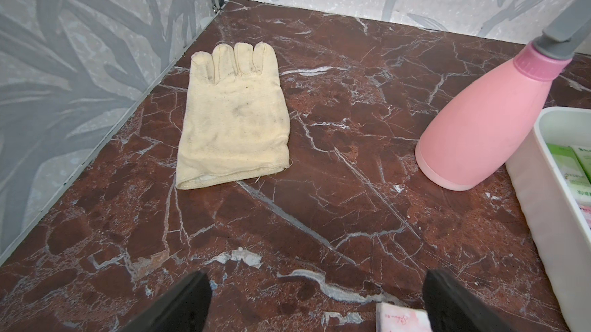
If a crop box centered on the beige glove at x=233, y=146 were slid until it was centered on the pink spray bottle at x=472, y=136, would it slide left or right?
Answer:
Right.
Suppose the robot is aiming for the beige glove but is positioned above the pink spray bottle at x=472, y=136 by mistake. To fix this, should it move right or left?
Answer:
Left.
